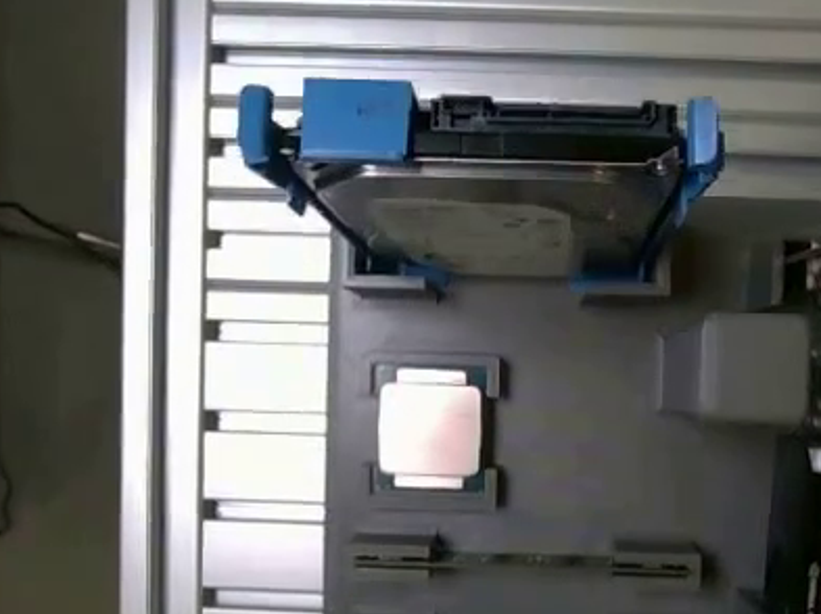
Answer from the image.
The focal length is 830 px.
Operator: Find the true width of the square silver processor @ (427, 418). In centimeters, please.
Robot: 4.2
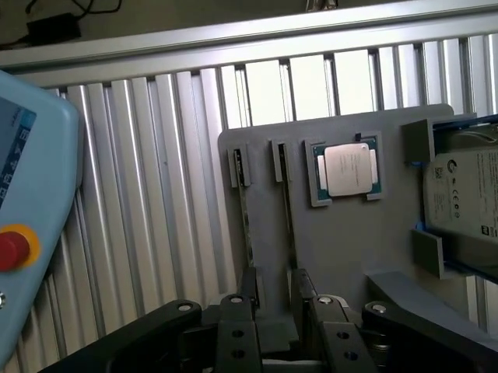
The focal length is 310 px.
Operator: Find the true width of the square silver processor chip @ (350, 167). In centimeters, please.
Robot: 4.3
